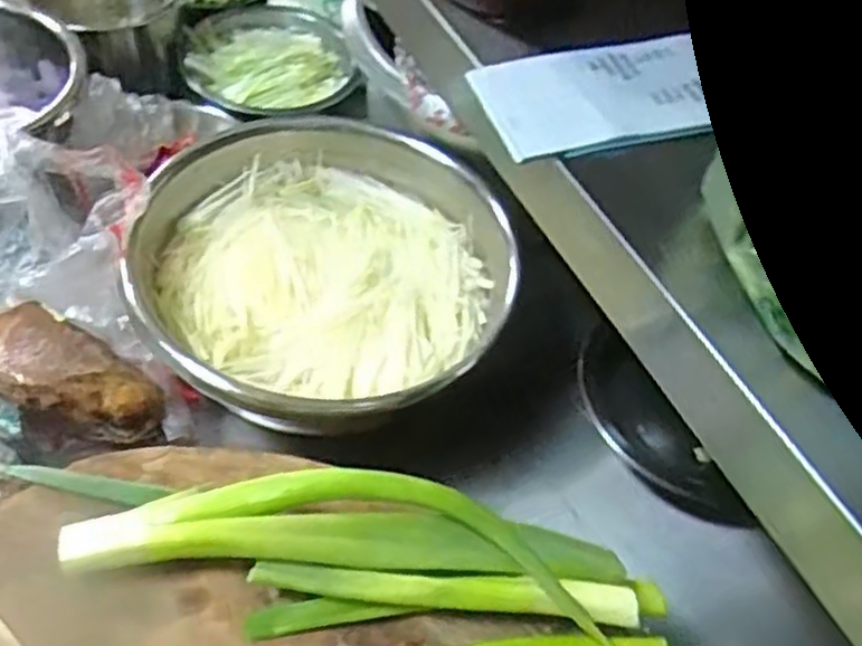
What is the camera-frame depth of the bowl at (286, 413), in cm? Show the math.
Edge pixels: (121, 277), (521, 277)
True size across the view ~ 28.5 cm
Size in pixels = 521 - 121 = 400 px
Focal length ~ 800 px
Distance from the camera = focal length * true size / size in pixels = 800 * 28.5 / 400 = 57.0 cm
